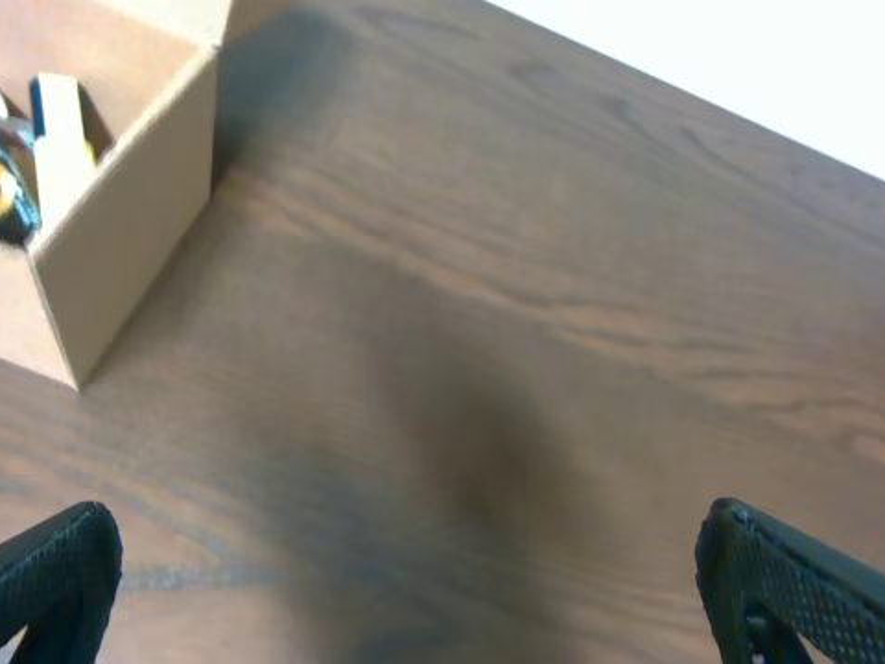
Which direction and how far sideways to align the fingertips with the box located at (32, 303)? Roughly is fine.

0.13 m left, more or less.

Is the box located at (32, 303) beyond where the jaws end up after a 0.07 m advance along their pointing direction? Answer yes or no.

Yes

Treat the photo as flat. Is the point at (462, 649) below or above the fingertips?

The point at (462, 649) appears below the fingertips in the photo.

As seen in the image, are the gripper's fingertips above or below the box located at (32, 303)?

In the image, the gripper's fingertips are below the box located at (32, 303).

